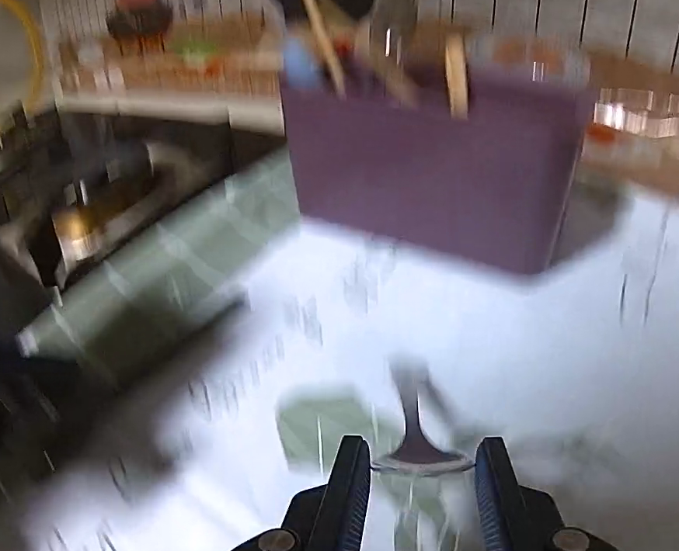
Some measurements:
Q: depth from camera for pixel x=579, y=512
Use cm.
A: It's roughly 16.4 cm from the lens.
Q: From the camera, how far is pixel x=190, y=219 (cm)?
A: 34.0 cm, roughly.
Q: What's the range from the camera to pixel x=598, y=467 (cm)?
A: Approximately 17.8 cm.
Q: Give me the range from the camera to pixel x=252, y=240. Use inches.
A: 13.2 in from the camera.
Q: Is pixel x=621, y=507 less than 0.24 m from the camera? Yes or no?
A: Yes.
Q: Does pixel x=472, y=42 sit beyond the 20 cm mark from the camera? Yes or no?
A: Yes.
